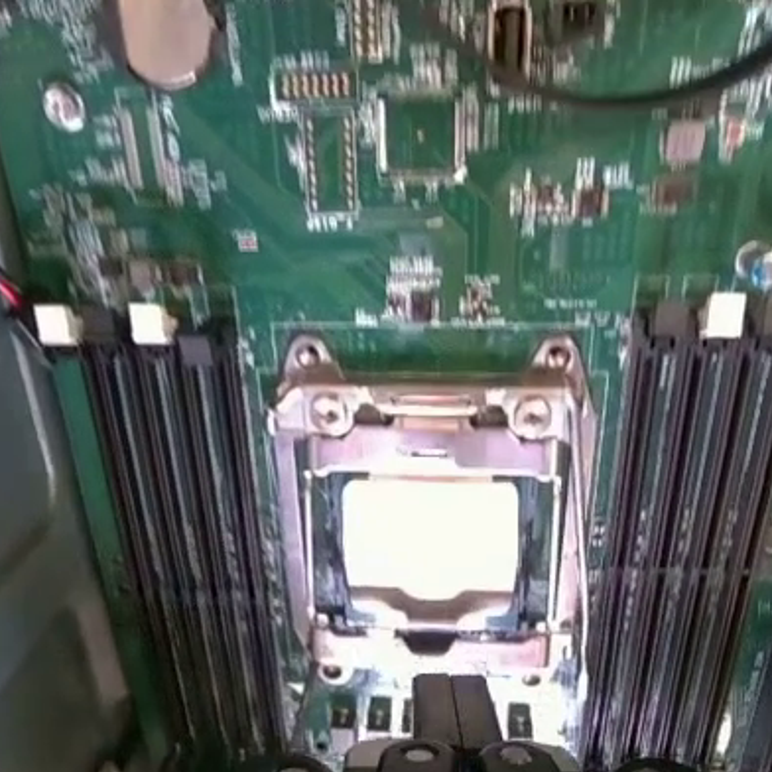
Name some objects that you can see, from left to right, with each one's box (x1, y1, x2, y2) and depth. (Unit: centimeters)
- black expansion slot: [79, 321, 284, 762]; 18.8 cm
- black memory slot: [83, 349, 197, 754]; 17.9 cm
- black memory slot: [114, 349, 232, 758]; 18.5 cm
- black memory slot: [124, 351, 246, 758]; 19.8 cm
- black memory slot: [169, 368, 260, 748]; 20.7 cm
- black memory slot: [183, 351, 276, 750]; 21.0 cm
- black memory slot: [217, 341, 286, 744]; 18.4 cm
- black memory slot: [589, 319, 658, 752]; 21.7 cm
- black memory slot: [611, 353, 679, 752]; 20.3 cm
- black memory slot: [622, 339, 699, 754]; 16.6 cm
- black memory slot: [648, 341, 742, 756]; 17.1 cm
- black memory slot: [674, 339, 764, 764]; 20.1 cm

